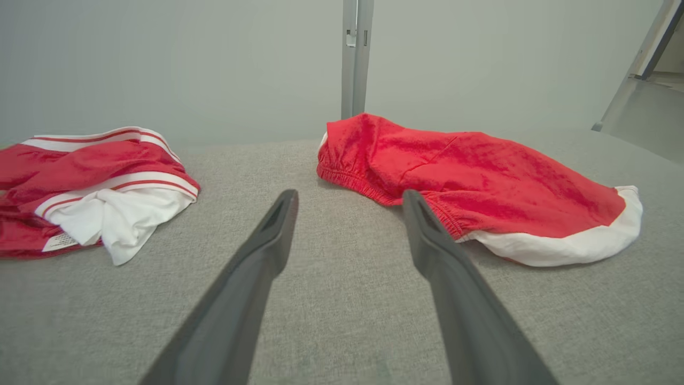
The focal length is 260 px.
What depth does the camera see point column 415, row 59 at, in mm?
About 699 millimeters.

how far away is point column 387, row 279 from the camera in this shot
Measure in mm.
About 209 millimeters.

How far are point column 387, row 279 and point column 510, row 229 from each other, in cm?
About 11 centimeters.

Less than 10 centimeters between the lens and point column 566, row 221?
No.

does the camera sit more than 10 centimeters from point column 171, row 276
Yes.

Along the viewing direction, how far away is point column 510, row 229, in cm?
About 21 centimeters.

